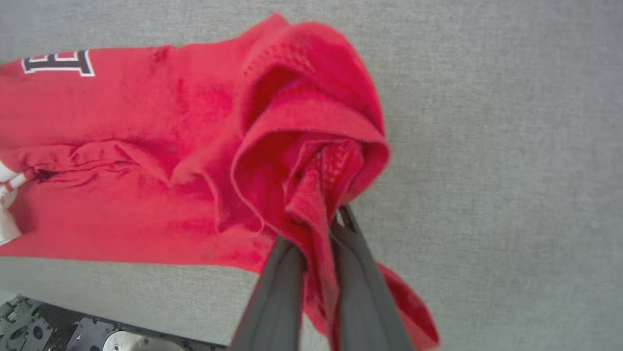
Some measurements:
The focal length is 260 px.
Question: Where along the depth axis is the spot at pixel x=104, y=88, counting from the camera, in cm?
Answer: 16.7 centimetres.

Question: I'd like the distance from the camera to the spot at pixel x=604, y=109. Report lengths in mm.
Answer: 144 millimetres.

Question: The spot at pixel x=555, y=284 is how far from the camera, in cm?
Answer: 14.6 centimetres.

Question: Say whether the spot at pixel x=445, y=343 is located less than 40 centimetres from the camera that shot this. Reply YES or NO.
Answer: YES.

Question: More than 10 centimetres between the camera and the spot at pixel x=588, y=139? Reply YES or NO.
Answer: YES.

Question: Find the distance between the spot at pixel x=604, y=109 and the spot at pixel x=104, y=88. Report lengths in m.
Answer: 0.312 metres.

